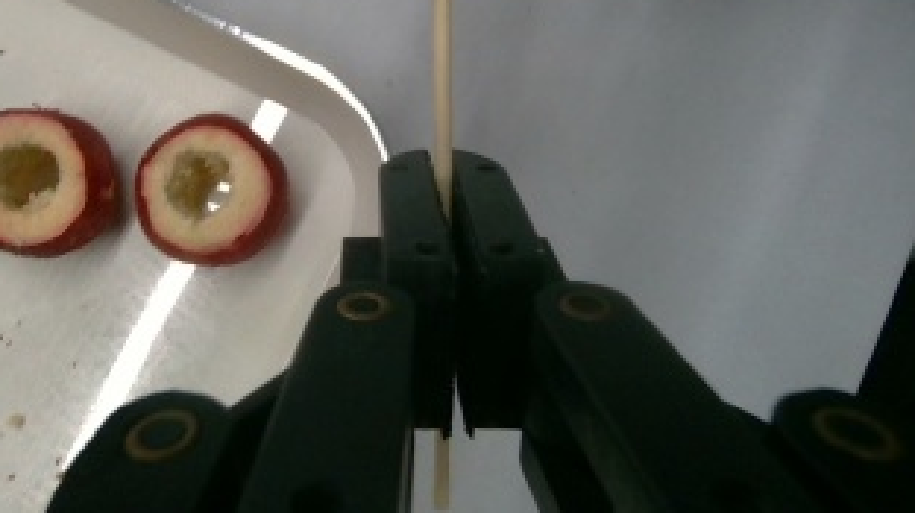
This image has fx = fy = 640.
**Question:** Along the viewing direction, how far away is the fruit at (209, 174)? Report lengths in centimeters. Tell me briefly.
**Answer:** The fruit at (209, 174) sits about 12.7 cm away.

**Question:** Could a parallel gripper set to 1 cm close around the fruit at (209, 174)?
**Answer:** no

